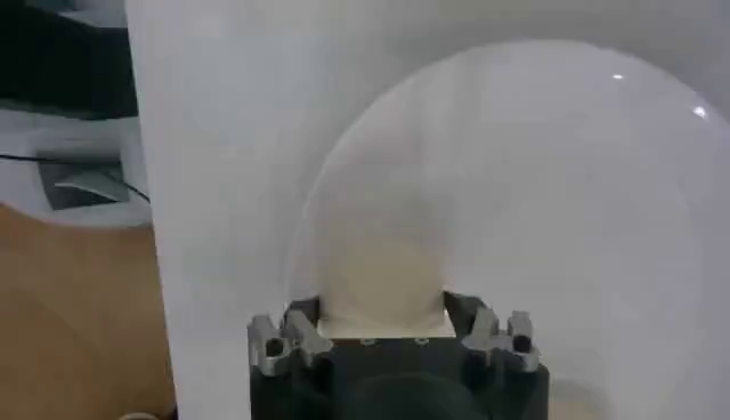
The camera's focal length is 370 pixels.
please estimate depth for the baozi at (382,277)
Answer in inches.
Answer:
9.4
Taking depth into account, what's the distance between the baozi at (382,277) and the plate at (572,194), in inches?
Answer:
5.4
Tell me how far into the scene the plate at (572,194) sits, measured from the camera. Answer in inches.
Answer:
9.6
Now find how far pixel (586,277) is from pixel (355,77). Answer in inches.
Answer:
8.1
From where the camera is, is pixel (355,77) the more distant one compared to pixel (94,402)?
Answer:
no
What's the distance to pixel (414,248) from the camera position, in inches?
Answer:
9.6
Tell me the distance from the viewpoint to pixel (649,80). Answer in inches.
Answer:
9.0
